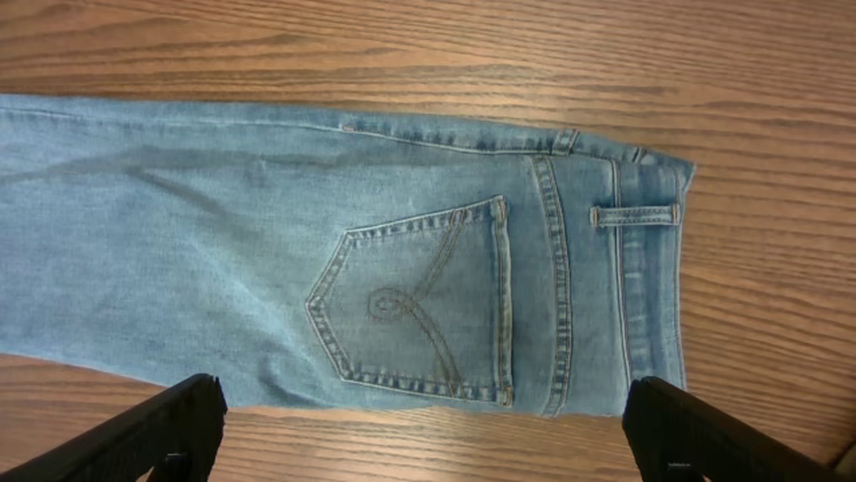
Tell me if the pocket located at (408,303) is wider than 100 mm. yes
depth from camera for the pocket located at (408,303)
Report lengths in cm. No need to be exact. about 33 cm
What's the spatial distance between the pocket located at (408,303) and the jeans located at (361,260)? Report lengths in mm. about 48 mm
